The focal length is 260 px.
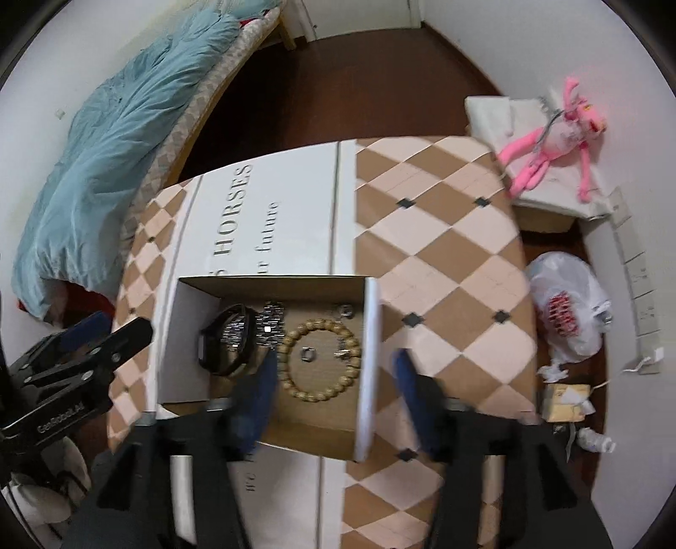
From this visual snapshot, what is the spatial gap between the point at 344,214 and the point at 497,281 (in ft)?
0.545

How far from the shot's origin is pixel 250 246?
0.281m

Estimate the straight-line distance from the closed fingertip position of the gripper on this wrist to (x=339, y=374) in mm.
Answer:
95

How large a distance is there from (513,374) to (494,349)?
0.102 feet

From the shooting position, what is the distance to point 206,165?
42.11 inches

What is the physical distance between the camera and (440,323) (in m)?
0.210

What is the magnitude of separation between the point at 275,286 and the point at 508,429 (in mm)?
181

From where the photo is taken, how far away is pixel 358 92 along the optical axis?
3.253 ft

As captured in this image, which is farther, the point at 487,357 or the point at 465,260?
the point at 465,260

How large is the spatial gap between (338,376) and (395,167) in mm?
228

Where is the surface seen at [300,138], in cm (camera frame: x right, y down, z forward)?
(-15.0, -62.5, 96.1)

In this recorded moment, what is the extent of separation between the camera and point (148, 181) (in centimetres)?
43.3

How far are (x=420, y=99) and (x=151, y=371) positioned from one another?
129.8 centimetres

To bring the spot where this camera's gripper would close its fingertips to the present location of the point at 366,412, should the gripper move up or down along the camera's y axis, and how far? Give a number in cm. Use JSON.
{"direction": "down", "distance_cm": 3.7}

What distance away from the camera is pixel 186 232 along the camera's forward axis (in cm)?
31.9

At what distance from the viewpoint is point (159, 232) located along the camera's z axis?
33.9 cm

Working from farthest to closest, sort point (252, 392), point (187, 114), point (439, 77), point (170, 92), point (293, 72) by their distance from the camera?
point (293, 72)
point (439, 77)
point (187, 114)
point (170, 92)
point (252, 392)

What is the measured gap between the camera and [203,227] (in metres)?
0.312

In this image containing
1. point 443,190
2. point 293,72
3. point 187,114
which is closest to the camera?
point 443,190

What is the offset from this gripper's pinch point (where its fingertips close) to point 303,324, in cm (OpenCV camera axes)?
(-3.0, -0.3, 10.3)

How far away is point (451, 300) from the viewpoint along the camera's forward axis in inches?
8.40

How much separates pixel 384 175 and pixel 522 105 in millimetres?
713

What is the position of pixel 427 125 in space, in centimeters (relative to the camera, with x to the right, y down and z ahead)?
(36.1, -64.0, 84.0)

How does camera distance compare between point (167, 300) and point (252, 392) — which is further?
point (167, 300)

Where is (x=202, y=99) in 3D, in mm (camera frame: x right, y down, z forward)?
(-397, -562, 549)

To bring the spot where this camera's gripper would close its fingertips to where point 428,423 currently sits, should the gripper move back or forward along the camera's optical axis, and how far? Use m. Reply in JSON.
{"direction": "back", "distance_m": 0.053}

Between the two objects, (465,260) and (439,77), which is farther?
(439,77)
